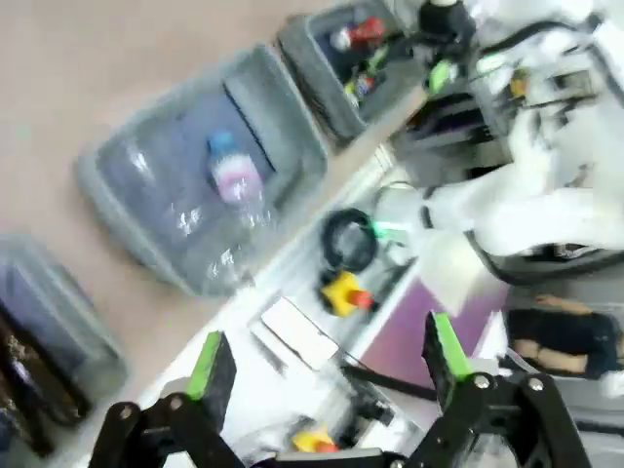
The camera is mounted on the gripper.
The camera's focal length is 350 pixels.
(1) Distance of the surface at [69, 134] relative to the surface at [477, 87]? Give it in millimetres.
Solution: 1753 mm
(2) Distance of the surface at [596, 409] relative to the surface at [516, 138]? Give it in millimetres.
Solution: 2062 mm
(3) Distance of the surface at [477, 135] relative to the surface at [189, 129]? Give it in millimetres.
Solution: 1731 mm
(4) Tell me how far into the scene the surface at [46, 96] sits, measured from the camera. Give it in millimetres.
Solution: About 328 mm.
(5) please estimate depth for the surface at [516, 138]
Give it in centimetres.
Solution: Roughly 167.0 cm.
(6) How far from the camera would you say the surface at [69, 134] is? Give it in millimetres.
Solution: About 353 mm.
